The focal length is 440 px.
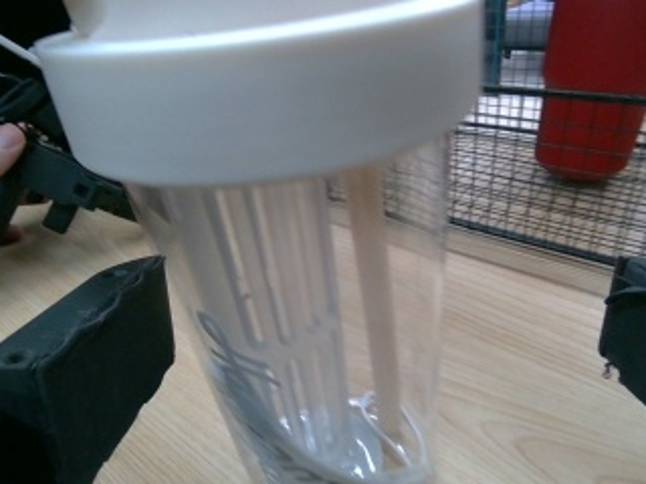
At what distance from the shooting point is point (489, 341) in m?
0.22

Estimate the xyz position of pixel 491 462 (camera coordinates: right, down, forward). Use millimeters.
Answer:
(67, 87, 169)

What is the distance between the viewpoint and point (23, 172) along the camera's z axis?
0.31 m

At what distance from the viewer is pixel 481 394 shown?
196 mm

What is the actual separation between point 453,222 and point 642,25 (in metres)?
0.17

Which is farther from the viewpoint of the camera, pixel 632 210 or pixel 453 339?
pixel 632 210

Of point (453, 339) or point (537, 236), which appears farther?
point (537, 236)

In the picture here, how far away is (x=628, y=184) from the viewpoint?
1.098ft

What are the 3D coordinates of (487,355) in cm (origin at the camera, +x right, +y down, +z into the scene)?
(8.2, 5.7, 21.4)

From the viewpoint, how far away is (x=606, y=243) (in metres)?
0.28

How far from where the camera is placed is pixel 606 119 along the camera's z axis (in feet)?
0.98

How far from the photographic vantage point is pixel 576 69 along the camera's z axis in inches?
11.52

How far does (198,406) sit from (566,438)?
0.16m

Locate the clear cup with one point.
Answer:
(315, 333)

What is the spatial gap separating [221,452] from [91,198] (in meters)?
0.22

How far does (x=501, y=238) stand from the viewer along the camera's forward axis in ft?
0.97

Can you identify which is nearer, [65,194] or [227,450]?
[227,450]
